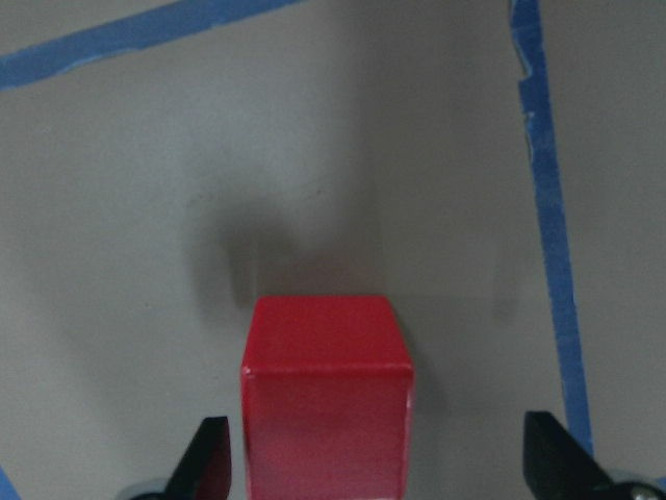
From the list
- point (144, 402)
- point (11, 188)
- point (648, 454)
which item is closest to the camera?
point (11, 188)

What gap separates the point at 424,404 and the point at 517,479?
61 millimetres

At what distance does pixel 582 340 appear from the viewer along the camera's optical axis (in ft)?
0.638

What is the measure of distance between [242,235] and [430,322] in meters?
0.079

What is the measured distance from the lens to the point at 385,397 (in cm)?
13.5

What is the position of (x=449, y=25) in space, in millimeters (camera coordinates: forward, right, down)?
(154, 36, -72)

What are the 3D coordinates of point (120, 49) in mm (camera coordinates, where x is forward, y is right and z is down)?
(151, -68, -64)

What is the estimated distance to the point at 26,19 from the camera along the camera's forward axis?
0.147 meters

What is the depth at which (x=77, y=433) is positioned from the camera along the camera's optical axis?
0.641 ft

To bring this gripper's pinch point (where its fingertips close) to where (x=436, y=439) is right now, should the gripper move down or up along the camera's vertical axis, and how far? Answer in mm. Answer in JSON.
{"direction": "down", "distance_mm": 22}

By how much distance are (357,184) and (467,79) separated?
0.050 meters

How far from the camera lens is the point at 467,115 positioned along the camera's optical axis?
16.4cm

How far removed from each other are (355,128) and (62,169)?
0.099 meters

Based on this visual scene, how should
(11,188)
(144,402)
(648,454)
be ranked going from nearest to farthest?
(11,188) < (144,402) < (648,454)

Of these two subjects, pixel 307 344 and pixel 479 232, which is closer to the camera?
pixel 307 344

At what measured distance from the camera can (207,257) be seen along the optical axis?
17.5cm

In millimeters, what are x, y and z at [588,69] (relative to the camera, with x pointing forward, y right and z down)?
(161, 85, -61)

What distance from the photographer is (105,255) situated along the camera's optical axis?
0.172 m

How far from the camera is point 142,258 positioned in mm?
173

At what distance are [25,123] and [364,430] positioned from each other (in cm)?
14.5

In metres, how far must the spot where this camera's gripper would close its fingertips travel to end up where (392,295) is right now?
0.048

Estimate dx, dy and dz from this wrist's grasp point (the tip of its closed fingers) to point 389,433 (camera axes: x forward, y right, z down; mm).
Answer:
(-22, 3, -5)

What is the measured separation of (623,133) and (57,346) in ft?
0.724

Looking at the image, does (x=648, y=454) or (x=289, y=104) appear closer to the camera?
(x=289, y=104)

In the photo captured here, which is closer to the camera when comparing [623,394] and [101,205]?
[101,205]

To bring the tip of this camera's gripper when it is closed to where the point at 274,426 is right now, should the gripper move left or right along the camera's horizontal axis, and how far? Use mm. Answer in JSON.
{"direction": "left", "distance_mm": 30}

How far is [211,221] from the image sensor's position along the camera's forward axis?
171 mm
